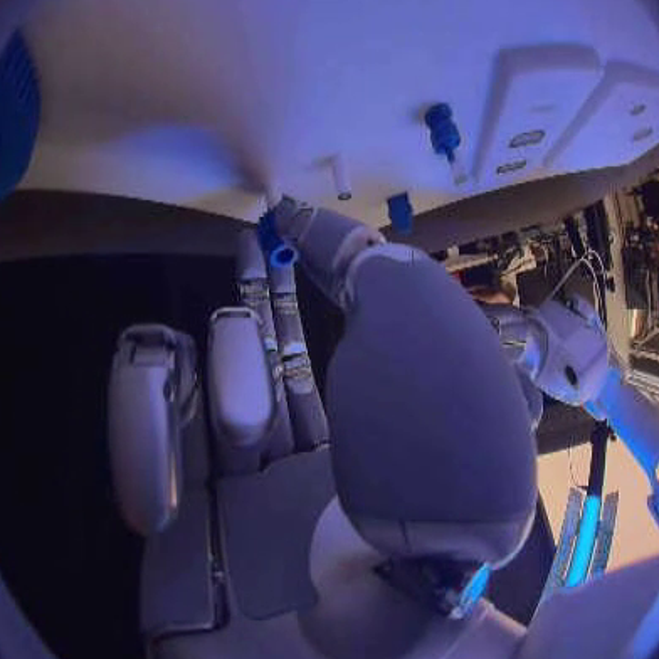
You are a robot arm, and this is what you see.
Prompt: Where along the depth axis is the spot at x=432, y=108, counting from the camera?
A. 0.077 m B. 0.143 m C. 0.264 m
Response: A. 0.077 m

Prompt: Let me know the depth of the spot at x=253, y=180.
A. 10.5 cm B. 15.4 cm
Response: A. 10.5 cm

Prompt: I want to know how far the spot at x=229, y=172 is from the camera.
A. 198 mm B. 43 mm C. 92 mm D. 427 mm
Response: C. 92 mm

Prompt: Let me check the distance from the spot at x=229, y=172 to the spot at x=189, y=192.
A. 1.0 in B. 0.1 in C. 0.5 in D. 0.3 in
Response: A. 1.0 in

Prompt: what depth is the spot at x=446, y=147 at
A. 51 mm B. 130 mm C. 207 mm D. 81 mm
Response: D. 81 mm

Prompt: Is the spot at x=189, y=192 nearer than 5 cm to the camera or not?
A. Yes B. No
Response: B. No

